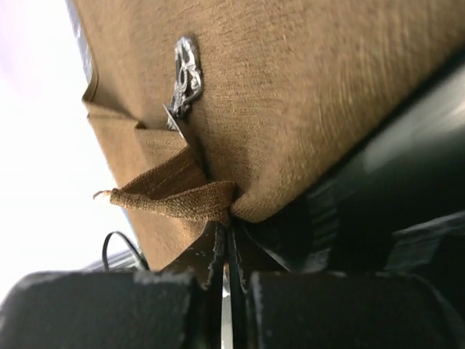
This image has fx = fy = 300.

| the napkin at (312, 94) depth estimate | 7.8 centimetres |
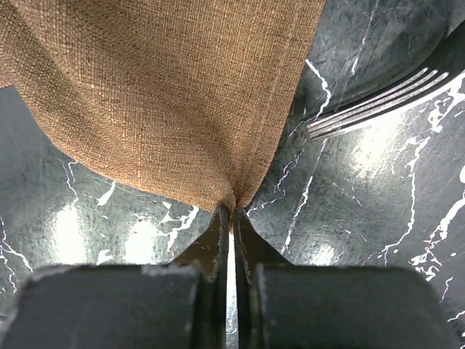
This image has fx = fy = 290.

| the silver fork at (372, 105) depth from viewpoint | 12.0 centimetres |
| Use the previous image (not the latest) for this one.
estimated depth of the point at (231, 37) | 10.5 centimetres |
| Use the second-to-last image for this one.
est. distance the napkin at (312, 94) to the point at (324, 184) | 2.7 centimetres |
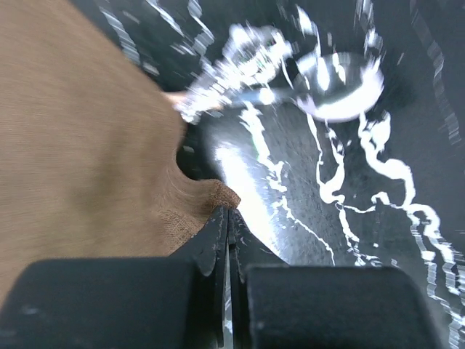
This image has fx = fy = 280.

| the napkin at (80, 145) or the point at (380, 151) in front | the napkin at (80, 145) |
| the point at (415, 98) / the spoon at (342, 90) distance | 6.5 centimetres |
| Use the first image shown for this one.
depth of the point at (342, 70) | 6.9 centimetres |
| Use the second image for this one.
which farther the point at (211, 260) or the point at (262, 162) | the point at (262, 162) |
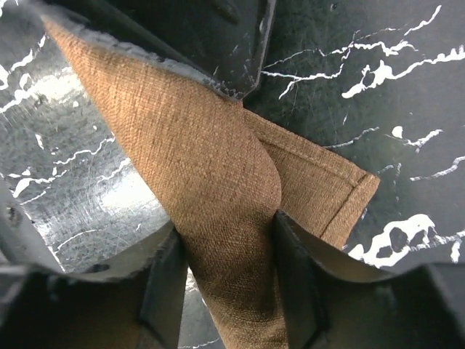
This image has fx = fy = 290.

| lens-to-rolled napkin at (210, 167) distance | 11.1 centimetres |
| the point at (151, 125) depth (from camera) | 10.5 centimetres |
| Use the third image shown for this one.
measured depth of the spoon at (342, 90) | 16.2 centimetres |
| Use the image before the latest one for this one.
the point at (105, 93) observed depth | 15.8 centimetres |
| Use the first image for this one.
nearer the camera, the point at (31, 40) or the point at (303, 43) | the point at (303, 43) |
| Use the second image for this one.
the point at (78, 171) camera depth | 14.5 centimetres |
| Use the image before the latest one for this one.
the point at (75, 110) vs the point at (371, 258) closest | the point at (75, 110) |
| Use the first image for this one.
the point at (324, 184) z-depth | 8.8 centimetres |
